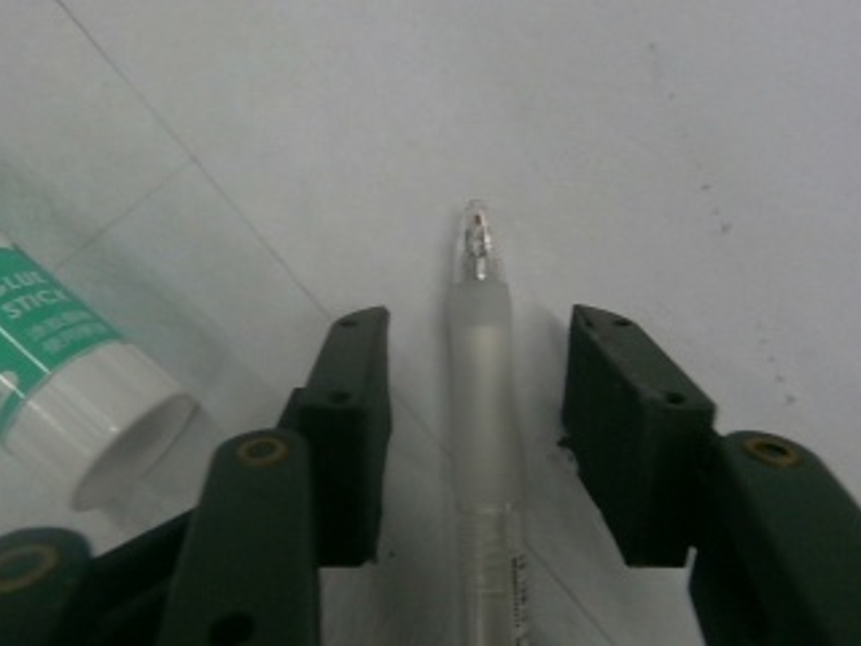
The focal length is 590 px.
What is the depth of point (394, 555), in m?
0.108
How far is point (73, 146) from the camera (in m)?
0.120
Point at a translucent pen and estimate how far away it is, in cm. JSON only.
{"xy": [485, 418], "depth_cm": 10.3}
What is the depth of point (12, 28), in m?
0.125
